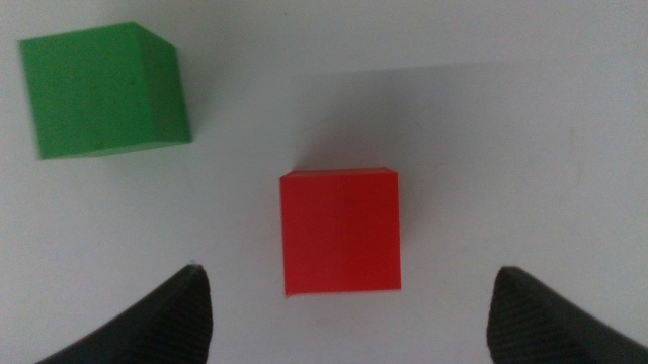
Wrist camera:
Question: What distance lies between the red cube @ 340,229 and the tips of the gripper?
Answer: about 6.8 cm

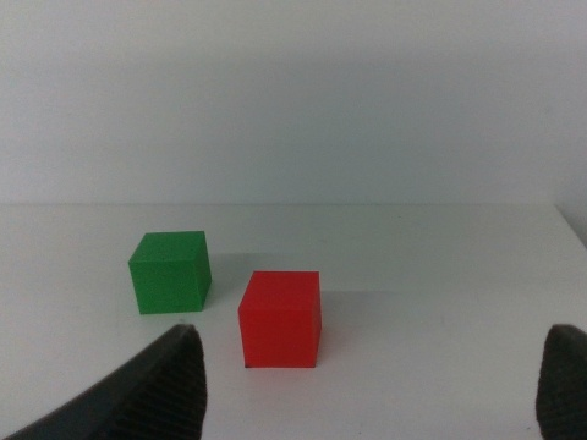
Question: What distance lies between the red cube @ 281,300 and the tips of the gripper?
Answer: about 27.2 cm

